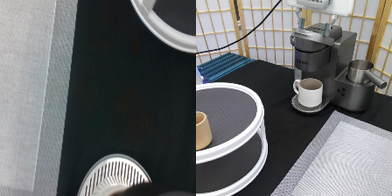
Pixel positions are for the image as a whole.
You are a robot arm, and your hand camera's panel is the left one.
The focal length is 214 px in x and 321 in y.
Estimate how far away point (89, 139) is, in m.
0.40
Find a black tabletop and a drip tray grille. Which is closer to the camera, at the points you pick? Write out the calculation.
Black tabletop: pixel (109, 87), depth ≈ 41.6 cm
Drip tray grille: pixel (116, 175), depth ≈ 37.3 cm
Compare the depths: 37.3 < 41.6
Closer to the camera: drip tray grille
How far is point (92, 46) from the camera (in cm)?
42.3
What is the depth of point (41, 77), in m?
0.41
